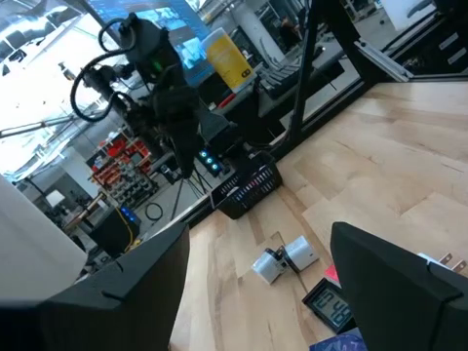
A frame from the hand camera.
* **the black basket estimated length:** 5.4 in
* **the black basket depth (from camera):** 24.3 in
